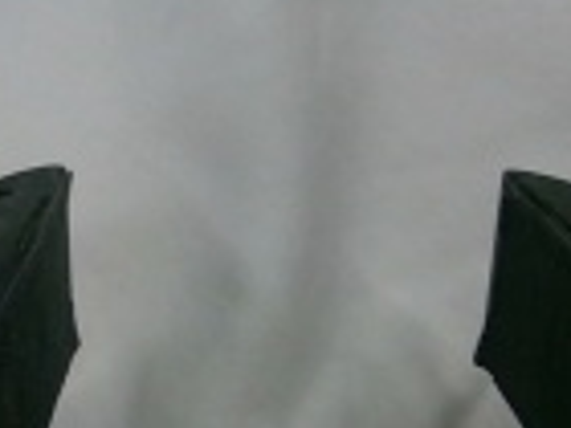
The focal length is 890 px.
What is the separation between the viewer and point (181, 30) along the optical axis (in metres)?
0.157

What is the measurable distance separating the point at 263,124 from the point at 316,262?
26 mm

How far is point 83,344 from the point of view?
130 mm

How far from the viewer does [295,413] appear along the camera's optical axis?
0.127 m

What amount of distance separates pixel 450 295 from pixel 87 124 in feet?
0.213

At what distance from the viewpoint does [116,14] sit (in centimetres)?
15.8

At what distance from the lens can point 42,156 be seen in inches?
5.66

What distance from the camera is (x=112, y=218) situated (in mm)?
140

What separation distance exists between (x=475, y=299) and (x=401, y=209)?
0.058ft

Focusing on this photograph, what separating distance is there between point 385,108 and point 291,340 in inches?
1.75

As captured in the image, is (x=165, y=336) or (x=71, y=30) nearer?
(x=165, y=336)

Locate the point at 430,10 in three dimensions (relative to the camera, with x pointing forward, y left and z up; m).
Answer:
(0.161, -0.026, 0.037)

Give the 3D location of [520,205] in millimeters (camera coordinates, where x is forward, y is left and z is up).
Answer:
(95, -24, 1)

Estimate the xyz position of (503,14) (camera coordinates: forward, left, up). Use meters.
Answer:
(0.161, -0.039, 0.036)

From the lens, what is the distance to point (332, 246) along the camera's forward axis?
14.0 cm

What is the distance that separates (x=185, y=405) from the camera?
126 mm

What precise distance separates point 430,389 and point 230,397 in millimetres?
29

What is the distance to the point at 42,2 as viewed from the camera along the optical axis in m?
0.158
